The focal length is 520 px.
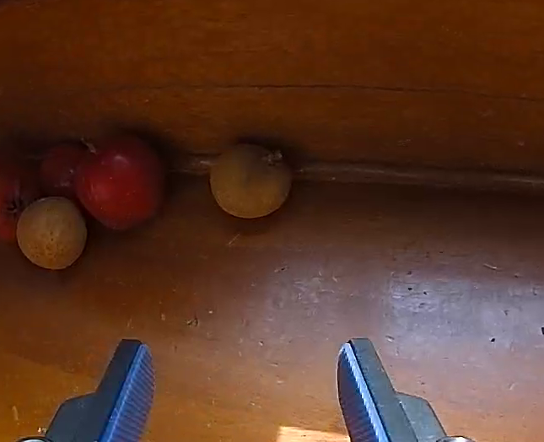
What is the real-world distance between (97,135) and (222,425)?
114 millimetres

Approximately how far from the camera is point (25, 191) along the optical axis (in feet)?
0.59

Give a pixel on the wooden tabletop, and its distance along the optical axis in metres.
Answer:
(499,310), 0.145 metres

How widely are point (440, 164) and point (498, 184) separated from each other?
0.84 inches

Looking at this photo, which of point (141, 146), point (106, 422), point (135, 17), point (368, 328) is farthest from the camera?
point (141, 146)

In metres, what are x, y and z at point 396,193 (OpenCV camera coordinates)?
(0.042, -0.009, 0.171)

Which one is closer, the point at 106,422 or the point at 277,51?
the point at 106,422

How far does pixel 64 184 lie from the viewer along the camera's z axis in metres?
0.18

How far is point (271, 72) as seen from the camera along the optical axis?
143 millimetres

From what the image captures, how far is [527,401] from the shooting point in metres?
0.13

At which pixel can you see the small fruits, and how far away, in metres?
(122, 181), 0.167 metres

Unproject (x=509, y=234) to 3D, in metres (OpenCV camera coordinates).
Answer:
(0.077, 0.005, 0.156)

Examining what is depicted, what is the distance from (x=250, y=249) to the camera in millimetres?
172

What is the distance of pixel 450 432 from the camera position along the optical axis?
0.431ft

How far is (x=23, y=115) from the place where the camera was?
18.2cm

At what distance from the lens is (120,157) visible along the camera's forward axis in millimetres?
167

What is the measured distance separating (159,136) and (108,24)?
52 millimetres

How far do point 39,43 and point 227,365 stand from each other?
11.7 centimetres
